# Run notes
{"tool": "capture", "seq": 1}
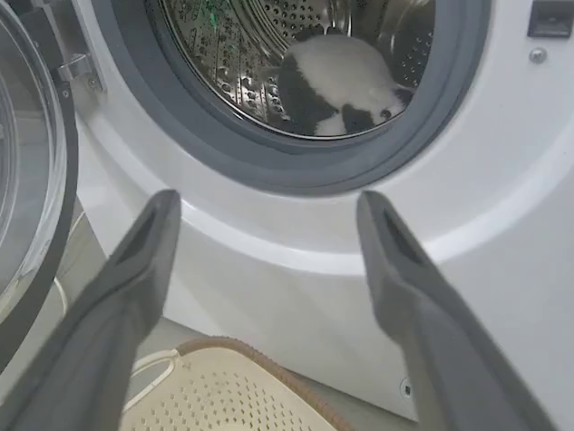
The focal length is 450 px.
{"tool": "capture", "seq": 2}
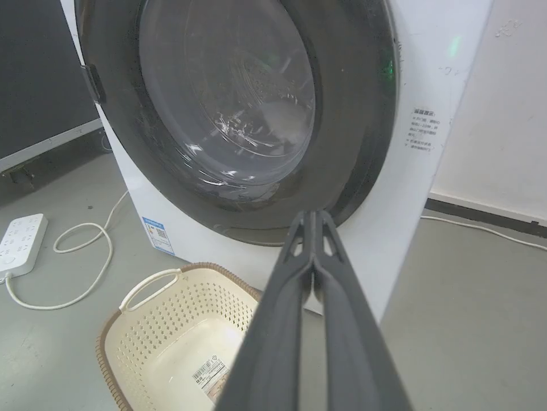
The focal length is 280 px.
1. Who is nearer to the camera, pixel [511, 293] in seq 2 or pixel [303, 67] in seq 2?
The nearer one is pixel [303, 67] in seq 2.
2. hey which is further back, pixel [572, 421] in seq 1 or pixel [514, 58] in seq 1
Pixel [572, 421] in seq 1 lies farther out.
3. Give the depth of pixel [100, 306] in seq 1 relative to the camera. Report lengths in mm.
It's 79 millimeters away.
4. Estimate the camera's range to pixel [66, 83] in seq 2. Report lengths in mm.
Approximately 1059 millimeters.
